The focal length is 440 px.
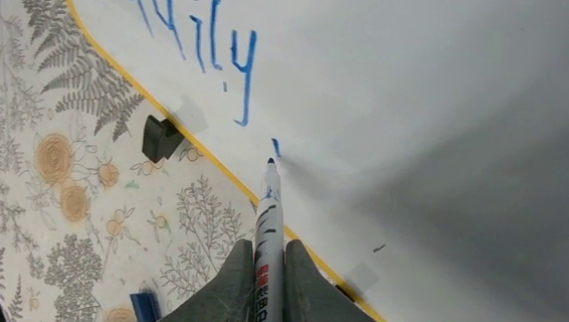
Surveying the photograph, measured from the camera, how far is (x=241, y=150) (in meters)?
0.220

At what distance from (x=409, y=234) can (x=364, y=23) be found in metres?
0.078

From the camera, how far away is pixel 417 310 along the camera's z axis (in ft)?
0.602

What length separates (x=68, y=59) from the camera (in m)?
0.337

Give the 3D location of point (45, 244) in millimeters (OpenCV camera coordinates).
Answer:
(-189, 65, 332)

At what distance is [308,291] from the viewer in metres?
0.093

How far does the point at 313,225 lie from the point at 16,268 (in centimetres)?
27.4

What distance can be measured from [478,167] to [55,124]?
0.319 metres

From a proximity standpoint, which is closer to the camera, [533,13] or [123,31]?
[533,13]

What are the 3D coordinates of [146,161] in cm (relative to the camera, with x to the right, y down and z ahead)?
(-9.7, 0.1, 30.3)

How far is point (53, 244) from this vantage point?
32.9 cm

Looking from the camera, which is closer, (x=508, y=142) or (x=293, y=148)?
(x=508, y=142)

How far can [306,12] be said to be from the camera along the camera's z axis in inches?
5.29

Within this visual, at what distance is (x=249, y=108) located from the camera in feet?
0.623

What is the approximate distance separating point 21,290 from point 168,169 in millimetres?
172

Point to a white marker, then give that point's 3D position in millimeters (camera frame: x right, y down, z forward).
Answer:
(269, 252), at (-4, 26, 123)

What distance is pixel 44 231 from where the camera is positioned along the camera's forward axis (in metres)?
0.333

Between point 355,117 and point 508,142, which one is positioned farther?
point 355,117
